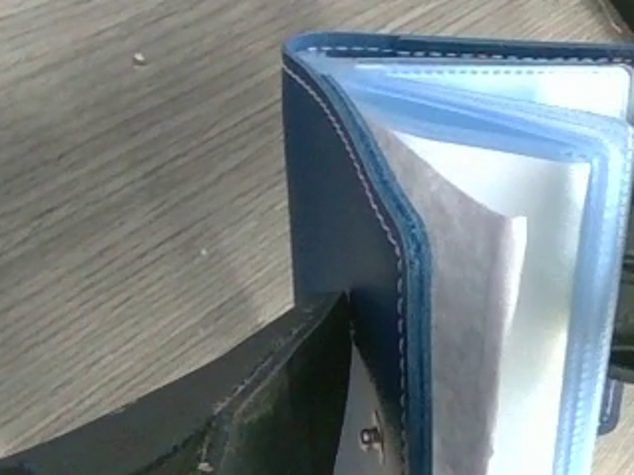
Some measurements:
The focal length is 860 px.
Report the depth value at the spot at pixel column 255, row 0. 252 mm
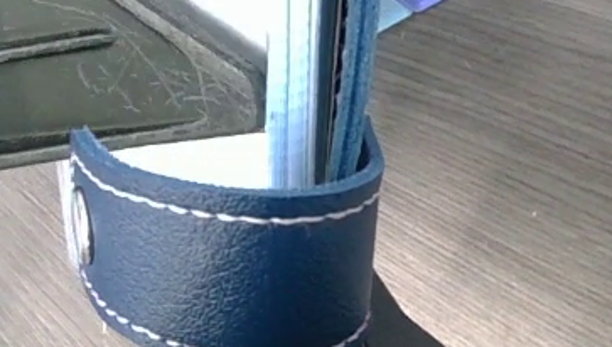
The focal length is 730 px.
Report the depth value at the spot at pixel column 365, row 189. 90 mm
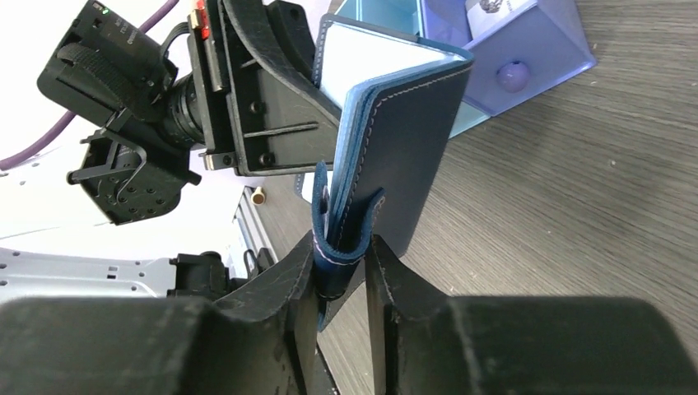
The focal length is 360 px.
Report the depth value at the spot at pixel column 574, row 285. 205 mm
